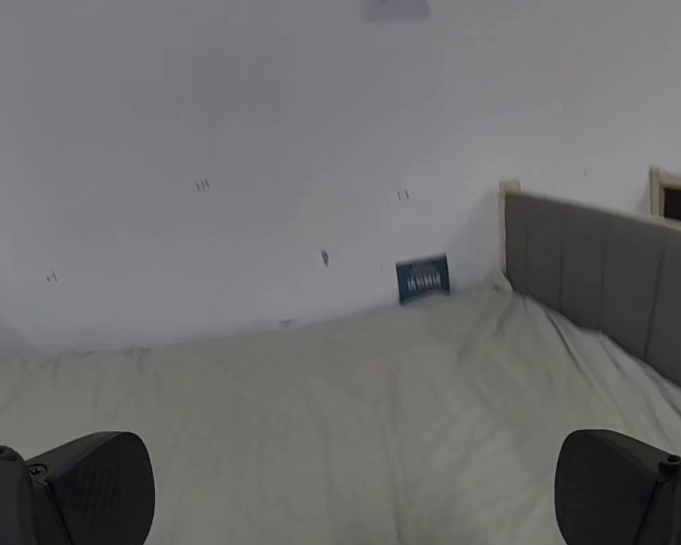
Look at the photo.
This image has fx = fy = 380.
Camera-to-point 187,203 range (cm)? around 111.1cm
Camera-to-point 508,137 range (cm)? around 116.0cm
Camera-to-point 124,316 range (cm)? around 118.0cm
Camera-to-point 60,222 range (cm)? around 107.3cm
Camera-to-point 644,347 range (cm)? around 56.9cm
